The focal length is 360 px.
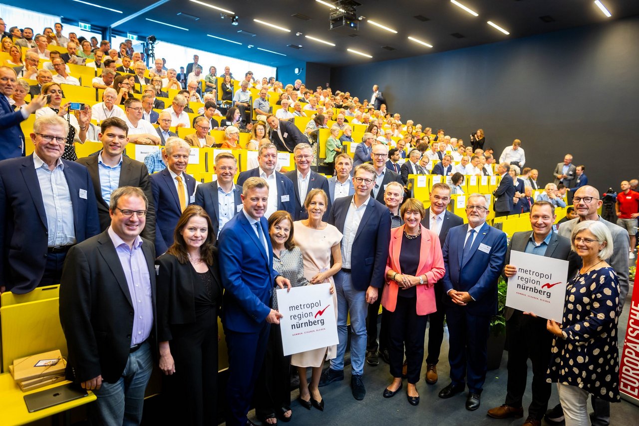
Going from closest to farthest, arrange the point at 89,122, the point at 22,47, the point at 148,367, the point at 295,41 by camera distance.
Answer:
the point at 148,367
the point at 89,122
the point at 22,47
the point at 295,41

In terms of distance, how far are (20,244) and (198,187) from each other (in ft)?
4.06

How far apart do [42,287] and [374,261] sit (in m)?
2.20

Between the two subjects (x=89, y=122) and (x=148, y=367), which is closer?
(x=148, y=367)

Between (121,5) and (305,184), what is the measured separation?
1151 centimetres

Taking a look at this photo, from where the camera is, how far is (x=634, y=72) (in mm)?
10250

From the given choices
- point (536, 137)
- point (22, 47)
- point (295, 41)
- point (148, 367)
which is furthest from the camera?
point (295, 41)

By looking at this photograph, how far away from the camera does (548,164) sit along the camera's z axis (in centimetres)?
1195

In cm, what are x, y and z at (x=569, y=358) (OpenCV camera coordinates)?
(150, 88, 215)

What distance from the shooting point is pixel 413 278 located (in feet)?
8.92

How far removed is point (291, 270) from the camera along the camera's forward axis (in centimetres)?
247

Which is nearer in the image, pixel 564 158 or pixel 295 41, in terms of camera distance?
pixel 564 158

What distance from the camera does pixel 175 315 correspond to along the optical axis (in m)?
1.89

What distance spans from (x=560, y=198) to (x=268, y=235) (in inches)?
329

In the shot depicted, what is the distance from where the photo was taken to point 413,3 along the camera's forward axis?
395 inches

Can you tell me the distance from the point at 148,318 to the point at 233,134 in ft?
11.0

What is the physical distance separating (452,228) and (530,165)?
37.5 ft

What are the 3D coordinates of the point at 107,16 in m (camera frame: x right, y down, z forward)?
(-7.38, -6.83, 12.42)

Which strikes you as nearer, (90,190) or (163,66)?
(90,190)

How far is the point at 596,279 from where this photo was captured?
2076mm

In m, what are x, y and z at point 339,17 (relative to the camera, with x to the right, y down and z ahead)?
(0.56, -5.50, 10.08)

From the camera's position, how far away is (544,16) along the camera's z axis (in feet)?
34.4

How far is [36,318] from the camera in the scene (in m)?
1.93
